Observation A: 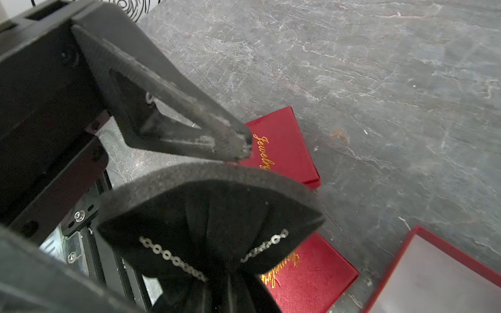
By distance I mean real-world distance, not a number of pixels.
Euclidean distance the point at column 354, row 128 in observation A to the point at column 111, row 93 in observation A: 25.8 cm.
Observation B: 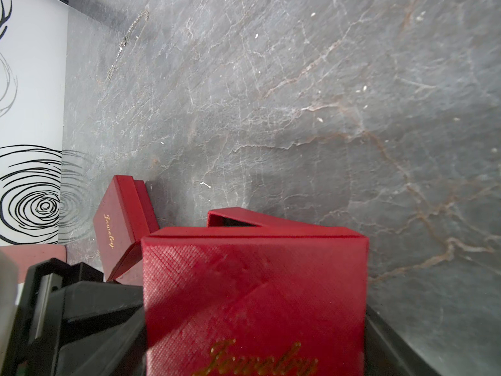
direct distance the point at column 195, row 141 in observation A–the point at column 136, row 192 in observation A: 3.6 cm.
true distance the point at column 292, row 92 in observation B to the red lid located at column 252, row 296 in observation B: 12.4 cm.
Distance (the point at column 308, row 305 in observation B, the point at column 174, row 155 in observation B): 20.4 cm.
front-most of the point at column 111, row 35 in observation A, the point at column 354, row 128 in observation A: The point at column 111, row 35 in observation A.
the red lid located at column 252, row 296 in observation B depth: 7.7 cm.
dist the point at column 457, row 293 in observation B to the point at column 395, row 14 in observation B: 13.0 cm.
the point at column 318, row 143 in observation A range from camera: 29.6 cm.
